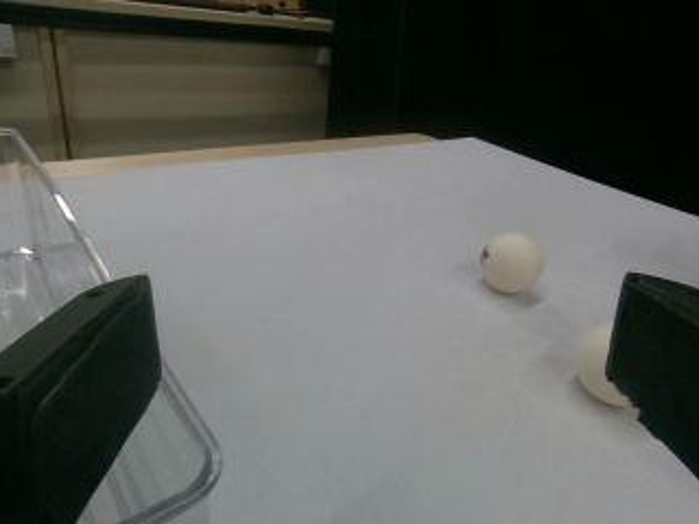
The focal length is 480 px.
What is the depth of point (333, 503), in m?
0.170
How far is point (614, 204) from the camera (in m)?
0.514
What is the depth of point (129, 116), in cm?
144.9
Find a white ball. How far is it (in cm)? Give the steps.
Position in the image: (512, 254)
Edges: (481, 262), (542, 262)
Apparent span = 542 - 481 = 61 px
Actual span: about 3.7 cm
Distance = focal length * actual span / apparent span = 480 * 3.7 / 61 = 29.1 cm
